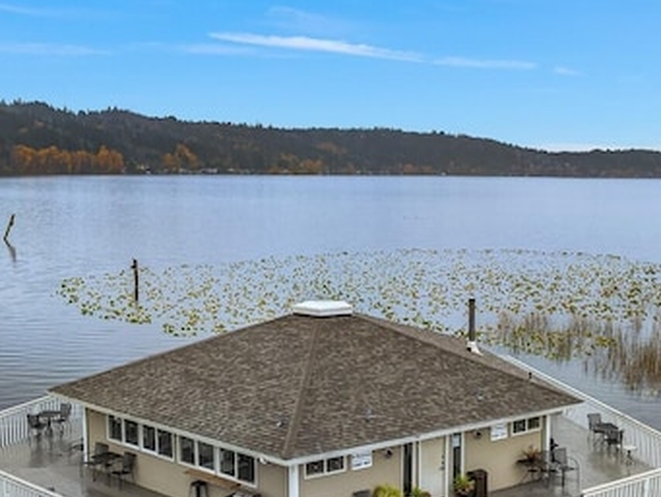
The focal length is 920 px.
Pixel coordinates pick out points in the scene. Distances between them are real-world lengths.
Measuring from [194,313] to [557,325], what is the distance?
60.9 ft

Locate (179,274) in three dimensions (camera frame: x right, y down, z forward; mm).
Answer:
(-10643, 1897, 64767)

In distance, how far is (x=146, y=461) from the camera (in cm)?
1835

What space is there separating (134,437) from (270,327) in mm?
3789

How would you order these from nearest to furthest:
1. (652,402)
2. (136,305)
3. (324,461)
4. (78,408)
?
(324,461) → (78,408) → (652,402) → (136,305)

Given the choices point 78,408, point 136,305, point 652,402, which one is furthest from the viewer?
point 136,305

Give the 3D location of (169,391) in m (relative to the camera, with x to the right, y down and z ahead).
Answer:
(-3.22, 2.87, 18.28)

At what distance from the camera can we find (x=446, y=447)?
1747cm

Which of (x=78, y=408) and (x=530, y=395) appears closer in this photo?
(x=530, y=395)

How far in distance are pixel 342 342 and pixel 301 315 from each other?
1.56 metres

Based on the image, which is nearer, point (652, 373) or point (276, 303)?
point (652, 373)

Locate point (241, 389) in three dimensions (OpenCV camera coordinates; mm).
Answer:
(-1732, 2740, 17709)

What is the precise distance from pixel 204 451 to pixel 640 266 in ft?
205

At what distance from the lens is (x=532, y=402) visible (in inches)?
723

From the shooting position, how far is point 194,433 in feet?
54.1

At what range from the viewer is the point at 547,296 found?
55.3 metres

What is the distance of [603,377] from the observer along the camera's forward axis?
3417cm

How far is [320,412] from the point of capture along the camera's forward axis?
54.1ft

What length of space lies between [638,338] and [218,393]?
28.4 metres

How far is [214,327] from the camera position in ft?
146

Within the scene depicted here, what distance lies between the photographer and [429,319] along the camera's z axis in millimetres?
46993

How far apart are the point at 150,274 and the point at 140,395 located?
152 feet
